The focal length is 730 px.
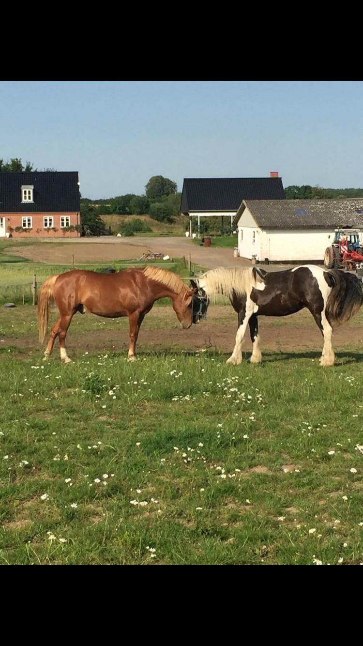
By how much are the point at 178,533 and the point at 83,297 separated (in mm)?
8607

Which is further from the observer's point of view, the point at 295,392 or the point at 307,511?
the point at 295,392

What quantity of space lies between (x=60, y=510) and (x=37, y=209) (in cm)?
7666

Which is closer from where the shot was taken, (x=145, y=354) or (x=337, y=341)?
(x=145, y=354)

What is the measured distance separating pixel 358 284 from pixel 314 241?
3308cm

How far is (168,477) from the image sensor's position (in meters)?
6.40

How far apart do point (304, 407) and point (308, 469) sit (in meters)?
2.41

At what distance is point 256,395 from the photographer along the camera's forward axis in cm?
959

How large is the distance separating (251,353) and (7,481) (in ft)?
29.4

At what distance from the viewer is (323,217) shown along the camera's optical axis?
46.6m

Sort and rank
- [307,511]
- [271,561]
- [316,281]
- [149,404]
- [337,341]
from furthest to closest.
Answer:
[337,341] → [316,281] → [149,404] → [307,511] → [271,561]

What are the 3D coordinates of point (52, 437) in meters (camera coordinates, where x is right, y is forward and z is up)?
(-1.36, 7.65, -1.20)

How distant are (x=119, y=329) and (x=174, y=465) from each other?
12384 mm

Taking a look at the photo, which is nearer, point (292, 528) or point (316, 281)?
point (292, 528)

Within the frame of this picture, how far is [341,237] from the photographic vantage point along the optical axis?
143 ft

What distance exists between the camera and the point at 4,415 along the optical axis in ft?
28.2

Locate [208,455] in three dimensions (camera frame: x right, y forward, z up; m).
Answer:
(0.26, 7.00, -1.27)

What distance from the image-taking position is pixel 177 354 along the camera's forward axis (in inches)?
536

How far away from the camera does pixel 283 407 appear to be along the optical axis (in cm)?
894

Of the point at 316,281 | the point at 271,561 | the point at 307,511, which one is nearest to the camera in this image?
the point at 271,561

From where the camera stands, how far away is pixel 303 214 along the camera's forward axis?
153 feet

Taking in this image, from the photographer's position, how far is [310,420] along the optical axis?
8438 mm

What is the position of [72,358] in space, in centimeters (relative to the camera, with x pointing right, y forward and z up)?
(-207, 1384, -66)
